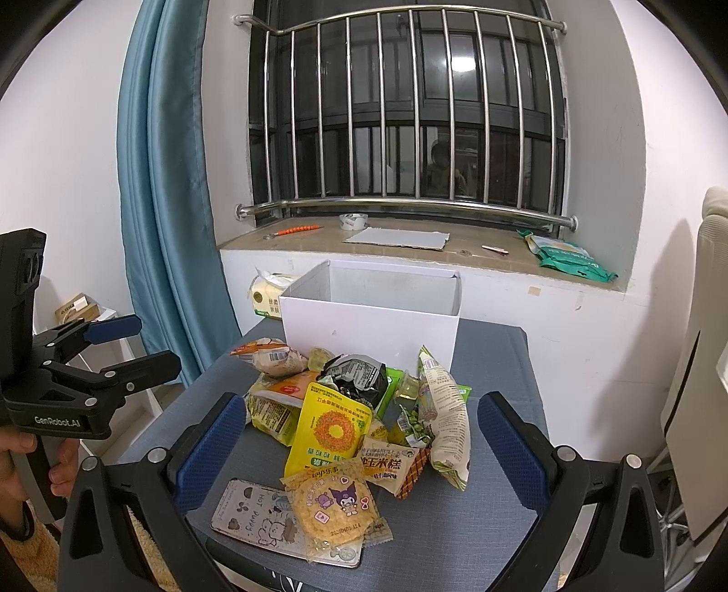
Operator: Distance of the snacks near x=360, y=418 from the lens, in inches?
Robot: ~12.3 in.
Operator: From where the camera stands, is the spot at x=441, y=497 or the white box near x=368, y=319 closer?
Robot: The spot at x=441, y=497.
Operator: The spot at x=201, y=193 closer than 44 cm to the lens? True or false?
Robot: False.
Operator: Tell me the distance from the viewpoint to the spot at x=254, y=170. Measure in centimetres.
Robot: ~95.9 cm.
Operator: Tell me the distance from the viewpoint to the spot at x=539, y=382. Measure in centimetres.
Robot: ~63.1 cm.
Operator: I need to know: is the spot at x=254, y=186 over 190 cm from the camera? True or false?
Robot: False.
